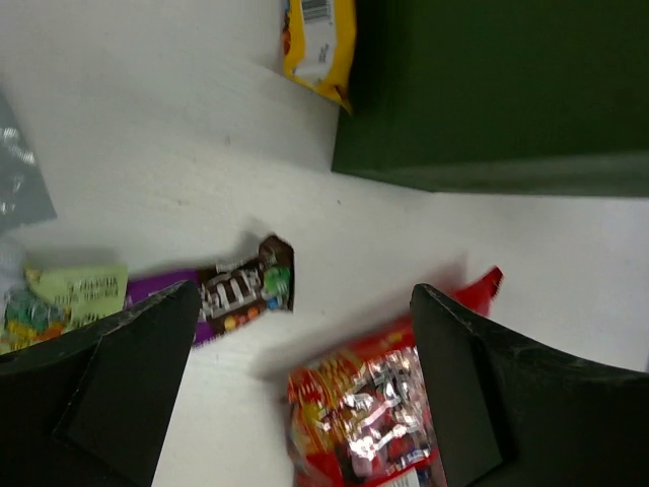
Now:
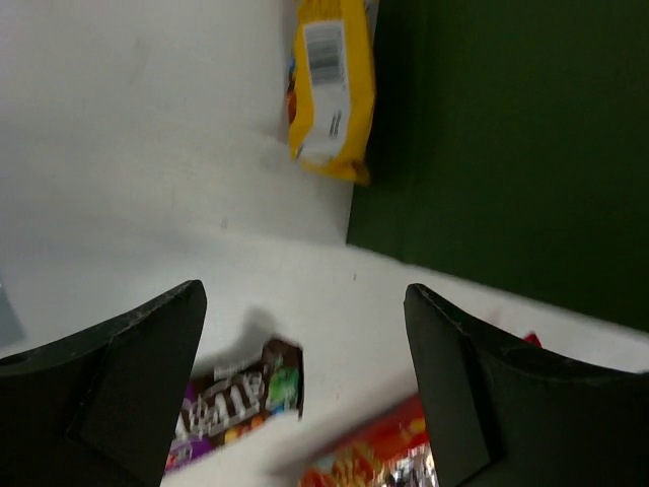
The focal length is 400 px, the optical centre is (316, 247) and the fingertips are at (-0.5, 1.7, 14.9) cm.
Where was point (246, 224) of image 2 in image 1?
[247, 143]
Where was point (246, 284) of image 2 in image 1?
[245, 195]
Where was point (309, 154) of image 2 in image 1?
[301, 74]
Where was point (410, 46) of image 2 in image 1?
out of view
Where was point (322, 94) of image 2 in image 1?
[312, 31]
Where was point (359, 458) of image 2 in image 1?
[343, 358]
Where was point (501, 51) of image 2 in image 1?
out of view
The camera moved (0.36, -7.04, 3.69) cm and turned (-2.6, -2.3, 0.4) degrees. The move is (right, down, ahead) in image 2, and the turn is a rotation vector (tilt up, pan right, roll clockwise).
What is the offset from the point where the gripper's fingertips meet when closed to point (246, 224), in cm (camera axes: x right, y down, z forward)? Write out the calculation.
In image 1: (247, 143)
Lens distortion: small
With the camera's turn undone = (247, 143) rotated by (2.6, 2.3, -0.4) degrees = (262, 125)
Disparity in y = 125 - 224 = -99 px
Pixels from centre = 125 - 247 = -122 px
Depth = (focal length * move down - pixels from centre * move ahead) / disparity = (400 * (-7.04) - (-122) * 3.69) / (-99) = (-2816 - (-450.18)) / (-99) = -2365.82 / (-99) = 23.9 cm
Right of the camera = (x - centre x) * depth / focal length = (246 - 316) * 23.9 / 400 = -4.2 cm
Down from the camera = (y - centre y) * depth / focal length = (224 - 247) * 23.9 / 400 = -1.4 cm
Offset = (right, down, depth) - fingertips = (-4.2, -1.4, 23.9) - (-0.5, 1.7, 14.9) = (-3.7, -3.1, 9.0) cm
Between the fingers? no
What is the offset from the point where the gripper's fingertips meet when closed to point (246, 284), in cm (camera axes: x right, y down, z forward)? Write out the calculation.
In image 1: (245, 195)
Lens distortion: small
With the camera's turn undone = (245, 195) rotated by (2.6, 2.3, -0.4) degrees = (261, 177)
Disparity in y = 177 - 284 = -107 px
Pixels from centre = 177 - 247 = -70 px
Depth = (focal length * move down - pixels from centre * move ahead) / disparity = (400 * (-7.04) - (-70) * 3.69) / (-107) = (-2816 - (-258.3)) / (-107) = -2557.7 / (-107) = 23.9 cm
Right of the camera = (x - centre x) * depth / focal length = (246 - 316) * 23.9 / 400 = -4.2 cm
Down from the camera = (y - centre y) * depth / focal length = (284 - 247) * 23.9 / 400 = 2.2 cm
Offset = (right, down, depth) - fingertips = (-4.2, 2.2, 23.9) - (-0.5, 1.7, 14.9) = (-3.7, 0.5, 9.0) cm
Between the fingers? no
